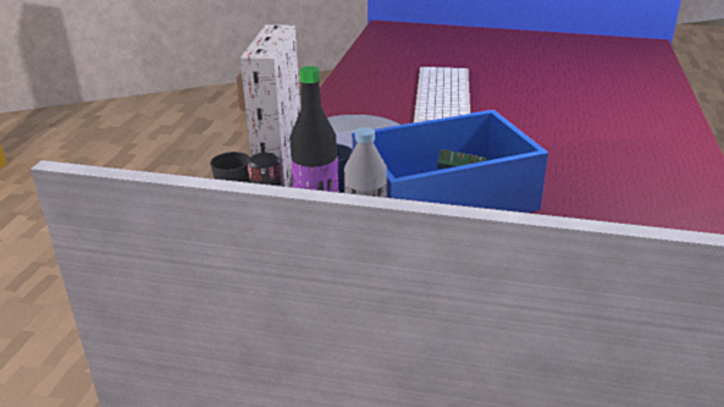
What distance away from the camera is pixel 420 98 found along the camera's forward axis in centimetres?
167.9

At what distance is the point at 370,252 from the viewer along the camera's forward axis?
28.52 inches

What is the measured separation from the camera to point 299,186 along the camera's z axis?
1.14 meters

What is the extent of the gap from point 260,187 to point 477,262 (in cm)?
24.0

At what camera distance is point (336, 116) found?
5.206ft

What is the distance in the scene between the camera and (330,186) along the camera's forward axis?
1139 millimetres

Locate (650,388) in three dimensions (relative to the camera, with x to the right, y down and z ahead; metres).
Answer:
(0.311, 0.199, 0.732)

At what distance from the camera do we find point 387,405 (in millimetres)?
838

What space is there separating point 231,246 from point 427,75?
116.1cm

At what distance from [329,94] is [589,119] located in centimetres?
64.3

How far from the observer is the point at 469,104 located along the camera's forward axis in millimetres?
1655

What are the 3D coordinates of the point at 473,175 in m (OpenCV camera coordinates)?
(0.191, -0.048, 1.172)

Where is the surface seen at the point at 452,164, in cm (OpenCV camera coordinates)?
(16.3, -7.1, 123.6)

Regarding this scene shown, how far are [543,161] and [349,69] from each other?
0.83 metres

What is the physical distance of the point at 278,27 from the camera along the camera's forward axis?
4.077 feet

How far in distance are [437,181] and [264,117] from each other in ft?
1.02

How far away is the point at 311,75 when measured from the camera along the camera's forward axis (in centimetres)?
105.1

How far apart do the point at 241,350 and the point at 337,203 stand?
0.26 m
